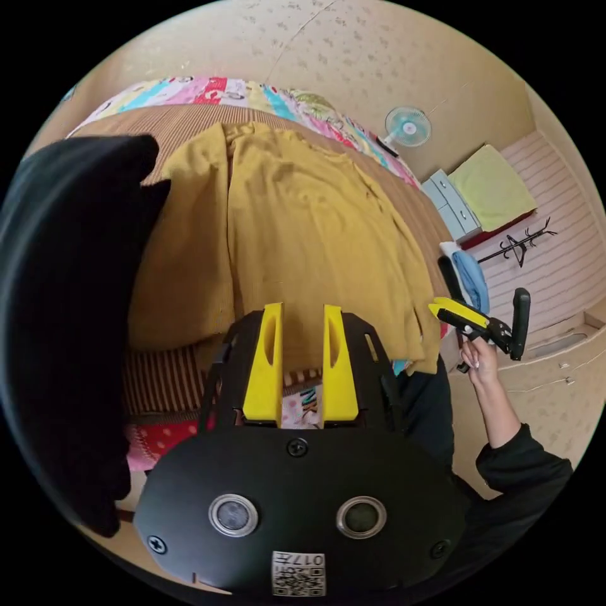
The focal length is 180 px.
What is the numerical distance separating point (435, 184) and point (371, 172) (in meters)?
1.929

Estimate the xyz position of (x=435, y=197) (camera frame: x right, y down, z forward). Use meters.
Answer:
(1.615, -1.407, 1.606)

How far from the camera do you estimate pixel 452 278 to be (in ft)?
1.998

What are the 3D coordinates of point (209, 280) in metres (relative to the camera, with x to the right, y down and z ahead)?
(-0.109, -0.034, 0.183)

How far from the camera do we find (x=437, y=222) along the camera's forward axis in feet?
2.802

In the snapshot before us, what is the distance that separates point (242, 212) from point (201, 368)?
211mm

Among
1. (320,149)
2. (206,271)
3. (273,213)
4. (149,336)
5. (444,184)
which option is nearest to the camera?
(149,336)

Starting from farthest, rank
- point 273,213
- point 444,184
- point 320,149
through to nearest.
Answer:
point 444,184 > point 320,149 > point 273,213

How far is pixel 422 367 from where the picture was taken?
1.115 ft

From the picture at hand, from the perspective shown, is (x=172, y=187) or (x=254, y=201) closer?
(x=172, y=187)

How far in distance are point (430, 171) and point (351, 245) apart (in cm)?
257.8

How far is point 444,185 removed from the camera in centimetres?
144.9

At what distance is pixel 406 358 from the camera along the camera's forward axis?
0.310m

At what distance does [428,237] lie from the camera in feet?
2.143

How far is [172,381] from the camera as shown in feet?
0.463

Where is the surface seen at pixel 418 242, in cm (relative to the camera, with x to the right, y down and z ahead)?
(42.2, -25.7, 56.4)

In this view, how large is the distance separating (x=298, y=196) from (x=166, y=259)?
10.30 inches

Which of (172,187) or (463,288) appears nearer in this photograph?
(172,187)

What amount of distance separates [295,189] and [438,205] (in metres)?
2.353

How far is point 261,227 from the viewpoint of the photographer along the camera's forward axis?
233 millimetres

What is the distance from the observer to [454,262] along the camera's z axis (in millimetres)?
601

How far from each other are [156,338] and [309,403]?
0.613 ft
